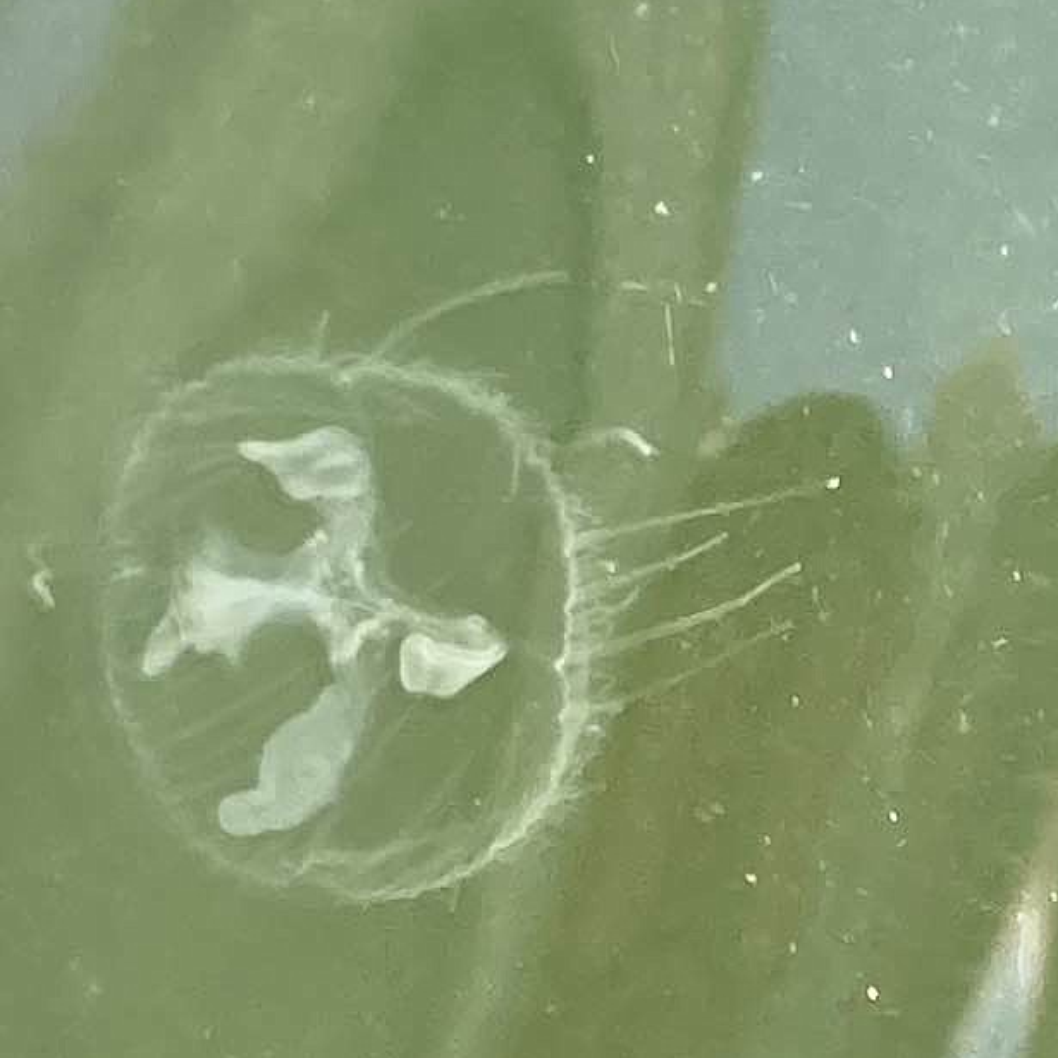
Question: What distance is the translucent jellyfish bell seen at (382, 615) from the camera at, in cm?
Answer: 11.4 cm.

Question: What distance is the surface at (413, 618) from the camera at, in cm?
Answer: 11.4 cm.

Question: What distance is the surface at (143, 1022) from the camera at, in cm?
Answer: 11.5 cm.

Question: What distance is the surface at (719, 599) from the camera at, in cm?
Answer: 11.3 cm.

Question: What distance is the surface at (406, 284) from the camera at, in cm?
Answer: 11.3 cm.

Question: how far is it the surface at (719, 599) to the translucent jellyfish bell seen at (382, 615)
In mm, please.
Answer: 13 mm.

